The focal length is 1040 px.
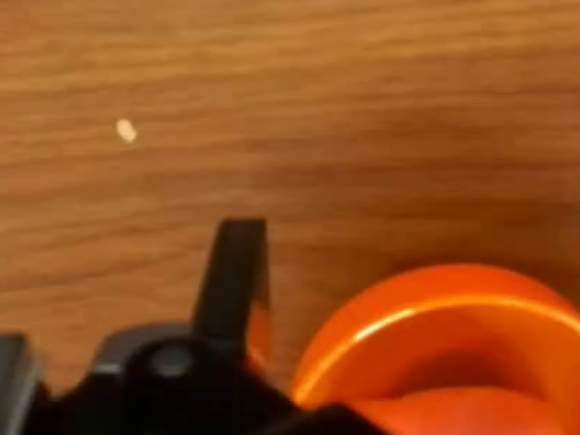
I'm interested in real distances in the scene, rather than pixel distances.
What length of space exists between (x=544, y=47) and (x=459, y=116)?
2.6cm

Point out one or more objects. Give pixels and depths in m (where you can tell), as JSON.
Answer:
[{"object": "pan", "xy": [453, 284], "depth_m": 0.225}, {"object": "toy", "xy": [477, 428]}]

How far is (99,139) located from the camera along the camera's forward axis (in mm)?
258

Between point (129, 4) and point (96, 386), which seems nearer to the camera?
point (96, 386)

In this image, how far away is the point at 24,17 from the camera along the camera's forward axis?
9.90 inches

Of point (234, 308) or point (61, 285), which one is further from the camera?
point (61, 285)

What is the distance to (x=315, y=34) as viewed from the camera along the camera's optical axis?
24.2 centimetres

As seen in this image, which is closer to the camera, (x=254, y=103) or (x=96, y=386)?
(x=96, y=386)

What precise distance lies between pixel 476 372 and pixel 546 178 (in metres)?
0.050

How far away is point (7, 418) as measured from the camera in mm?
107

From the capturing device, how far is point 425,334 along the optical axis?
0.248 meters

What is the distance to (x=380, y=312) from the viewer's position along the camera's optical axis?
0.735 ft

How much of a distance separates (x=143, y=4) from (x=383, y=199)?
7.4 cm

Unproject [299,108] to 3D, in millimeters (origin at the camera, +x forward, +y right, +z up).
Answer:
(248, 3, 26)

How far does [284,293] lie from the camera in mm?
264

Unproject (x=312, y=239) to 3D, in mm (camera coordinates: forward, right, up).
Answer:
(258, 6, -5)

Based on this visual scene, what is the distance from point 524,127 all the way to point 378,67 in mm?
37

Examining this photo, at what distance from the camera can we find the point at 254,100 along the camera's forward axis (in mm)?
249
